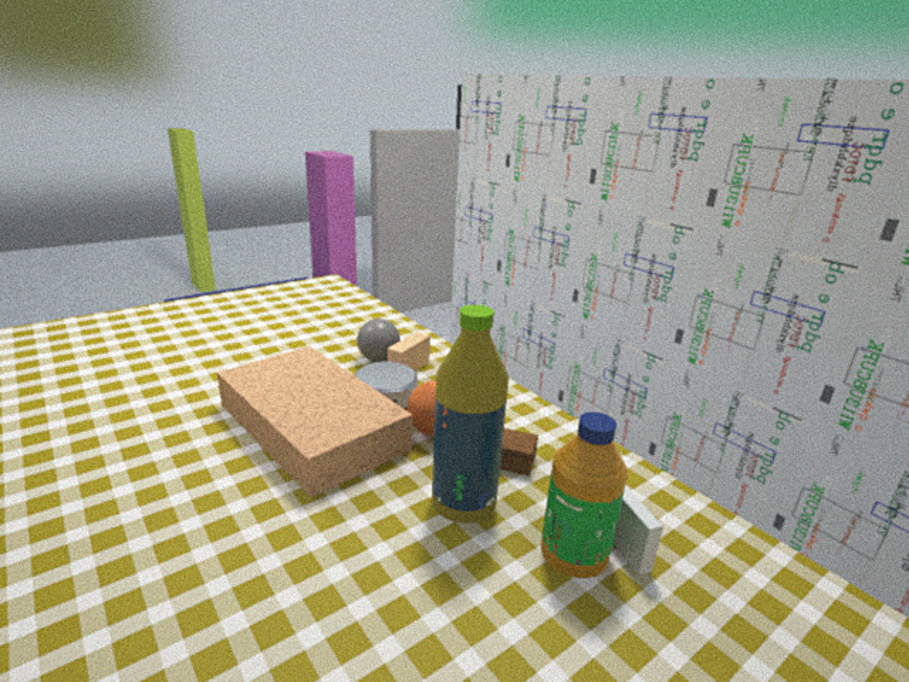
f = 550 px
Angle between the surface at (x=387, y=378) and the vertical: 90°
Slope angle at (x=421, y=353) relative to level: 90°
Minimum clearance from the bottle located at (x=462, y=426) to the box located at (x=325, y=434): 6.7 cm
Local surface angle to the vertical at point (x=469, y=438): 0°
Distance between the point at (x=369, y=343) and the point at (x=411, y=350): 6.3 cm
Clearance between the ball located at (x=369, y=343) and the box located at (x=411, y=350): 1.0 cm
